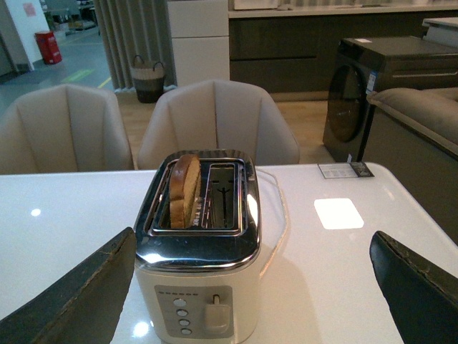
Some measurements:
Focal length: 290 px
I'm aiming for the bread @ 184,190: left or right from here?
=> left
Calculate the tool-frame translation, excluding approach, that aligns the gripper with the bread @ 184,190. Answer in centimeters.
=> left: 6.2 centimeters, down: 12.0 centimeters
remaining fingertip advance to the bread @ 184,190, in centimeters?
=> 21.6 centimeters
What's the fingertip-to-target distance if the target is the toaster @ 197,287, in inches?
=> 8.6 inches
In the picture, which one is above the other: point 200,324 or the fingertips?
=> the fingertips
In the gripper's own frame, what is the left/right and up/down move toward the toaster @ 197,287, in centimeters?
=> left: 4.1 centimeters, down: 17.6 centimeters
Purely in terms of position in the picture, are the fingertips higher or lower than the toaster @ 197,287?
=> higher
